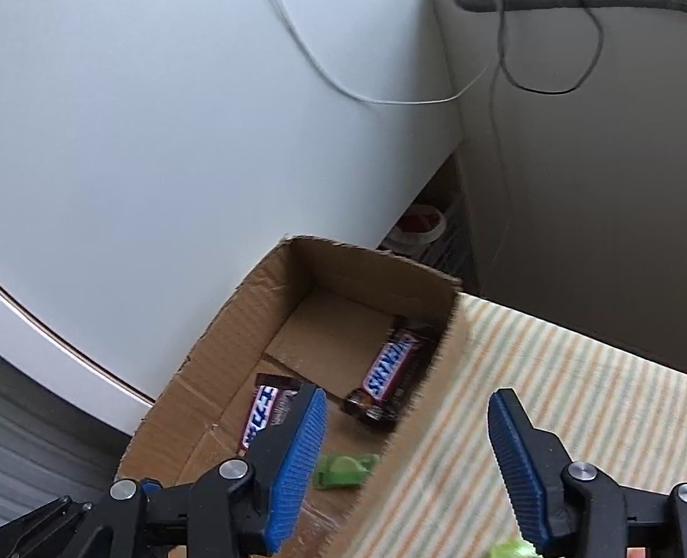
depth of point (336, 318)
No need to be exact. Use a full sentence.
Point (336, 318) appears at a camera distance of 31 centimeters.
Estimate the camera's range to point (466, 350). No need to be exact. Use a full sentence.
The camera's distance to point (466, 350) comes out to 25 centimeters.
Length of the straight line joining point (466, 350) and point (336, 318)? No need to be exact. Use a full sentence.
Point (336, 318) lies at a distance from point (466, 350) of about 11 centimeters.
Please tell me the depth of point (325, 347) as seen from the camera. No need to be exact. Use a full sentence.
The camera depth at point (325, 347) is 30 centimeters.
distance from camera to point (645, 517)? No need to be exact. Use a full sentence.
The range from the camera to point (645, 517) is 5 centimeters.
